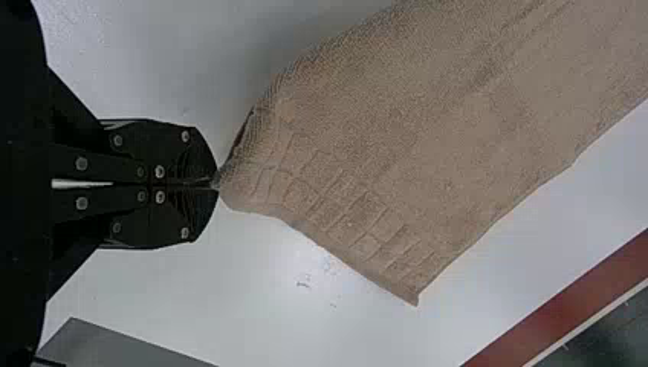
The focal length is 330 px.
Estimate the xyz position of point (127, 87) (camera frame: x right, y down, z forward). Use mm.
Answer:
(-129, -60, 211)

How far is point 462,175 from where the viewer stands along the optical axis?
0.308 meters

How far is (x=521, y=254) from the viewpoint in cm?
39.1

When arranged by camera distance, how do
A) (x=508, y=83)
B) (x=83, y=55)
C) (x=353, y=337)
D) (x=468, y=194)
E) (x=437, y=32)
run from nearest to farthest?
(x=83, y=55) < (x=437, y=32) < (x=508, y=83) < (x=468, y=194) < (x=353, y=337)

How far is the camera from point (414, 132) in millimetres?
273

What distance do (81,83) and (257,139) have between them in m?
0.112

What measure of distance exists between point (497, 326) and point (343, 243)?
0.296m

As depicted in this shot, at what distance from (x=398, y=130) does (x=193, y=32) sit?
6.40 inches

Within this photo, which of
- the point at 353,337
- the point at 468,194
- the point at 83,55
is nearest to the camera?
the point at 83,55

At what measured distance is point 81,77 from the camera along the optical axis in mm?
203

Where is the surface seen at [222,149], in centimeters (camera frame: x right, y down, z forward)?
(-7.9, -2.4, 24.5)

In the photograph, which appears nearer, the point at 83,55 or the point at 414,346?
the point at 83,55

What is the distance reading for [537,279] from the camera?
42.2cm

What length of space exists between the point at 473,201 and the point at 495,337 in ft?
0.853

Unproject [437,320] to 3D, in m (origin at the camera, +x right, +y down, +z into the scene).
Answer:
(0.136, 0.173, 0.414)

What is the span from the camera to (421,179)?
298mm

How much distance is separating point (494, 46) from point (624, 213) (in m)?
0.311

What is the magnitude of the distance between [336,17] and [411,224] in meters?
0.194

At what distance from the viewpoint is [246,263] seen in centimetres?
30.1

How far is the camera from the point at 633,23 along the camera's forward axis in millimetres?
274

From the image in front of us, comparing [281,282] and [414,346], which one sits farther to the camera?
[414,346]

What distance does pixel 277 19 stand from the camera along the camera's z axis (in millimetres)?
214

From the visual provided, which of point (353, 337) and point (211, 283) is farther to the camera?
point (353, 337)
